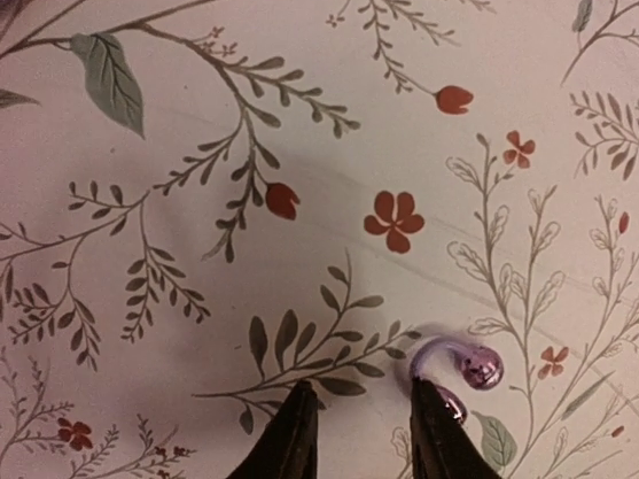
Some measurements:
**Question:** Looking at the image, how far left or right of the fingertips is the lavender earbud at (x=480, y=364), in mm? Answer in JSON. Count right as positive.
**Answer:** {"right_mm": 37}

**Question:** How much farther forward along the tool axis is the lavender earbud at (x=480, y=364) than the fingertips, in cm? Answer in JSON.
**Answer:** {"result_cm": 1.8}

